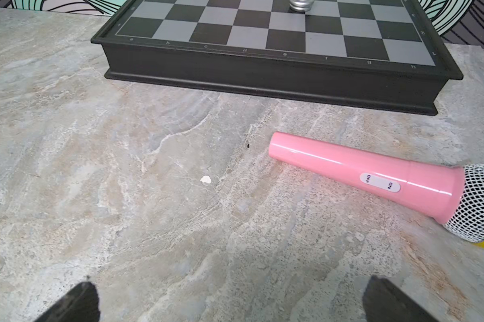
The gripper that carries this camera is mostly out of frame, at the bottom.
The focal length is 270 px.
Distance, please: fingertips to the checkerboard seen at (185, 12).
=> 32.1cm
